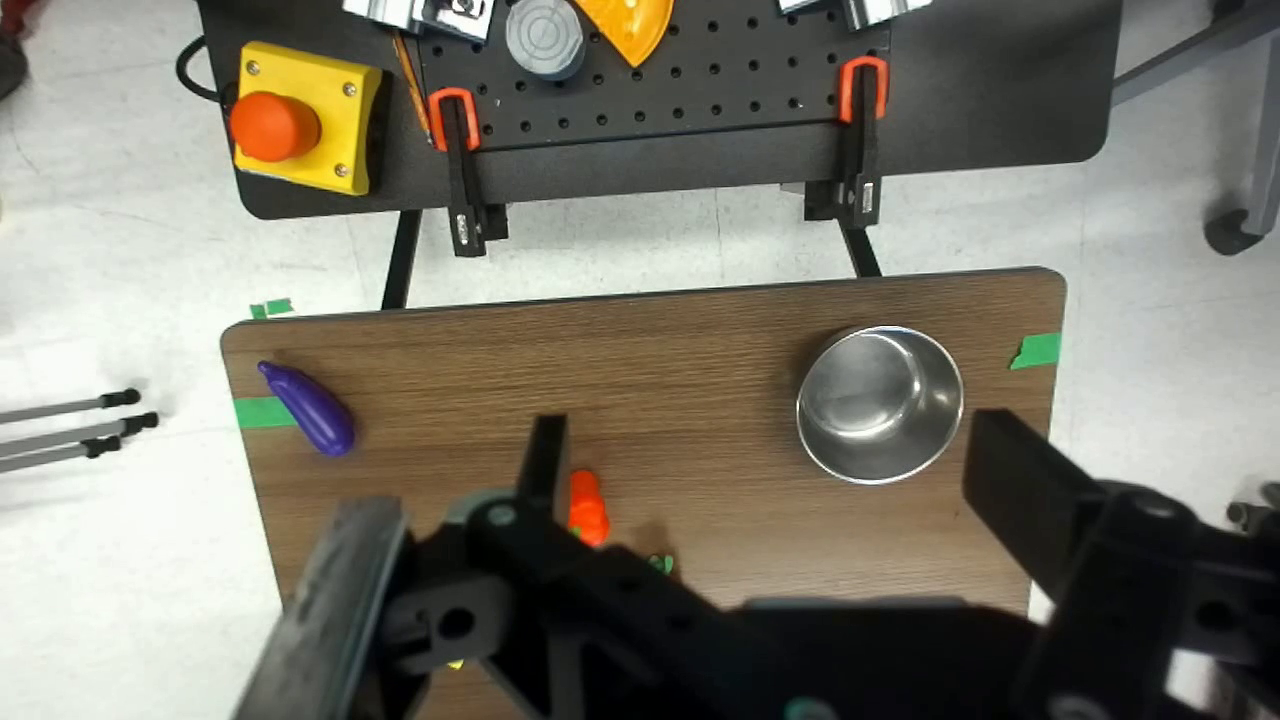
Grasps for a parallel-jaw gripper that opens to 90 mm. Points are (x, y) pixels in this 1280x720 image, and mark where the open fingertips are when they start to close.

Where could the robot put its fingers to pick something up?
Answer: [[439, 173], [493, 169]]

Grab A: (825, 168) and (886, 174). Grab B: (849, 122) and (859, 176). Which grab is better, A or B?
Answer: A

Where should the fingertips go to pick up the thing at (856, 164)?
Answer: [[827, 143], [883, 143]]

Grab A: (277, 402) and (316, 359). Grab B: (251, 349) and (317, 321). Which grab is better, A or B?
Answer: A

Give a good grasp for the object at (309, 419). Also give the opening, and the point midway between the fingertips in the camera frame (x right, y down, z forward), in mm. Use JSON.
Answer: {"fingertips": [[287, 418], [349, 381]], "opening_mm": 60, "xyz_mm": [-247, 28, 558]}

